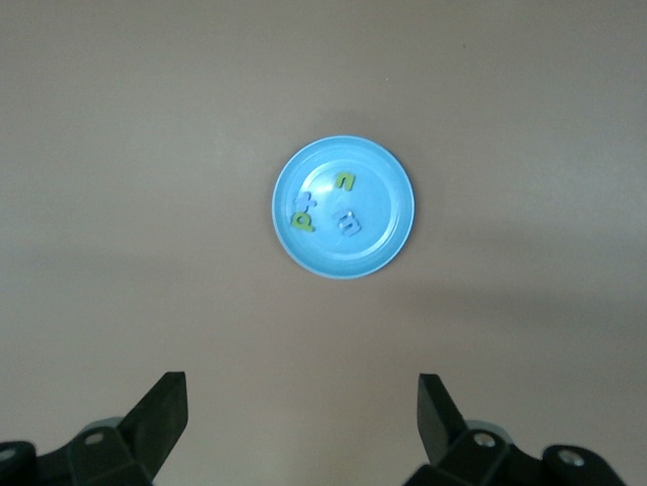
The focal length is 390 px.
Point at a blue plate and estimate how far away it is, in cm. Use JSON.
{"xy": [342, 199], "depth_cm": 56.8}
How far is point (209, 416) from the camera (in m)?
0.64
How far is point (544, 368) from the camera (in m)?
0.57
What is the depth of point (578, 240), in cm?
54.1
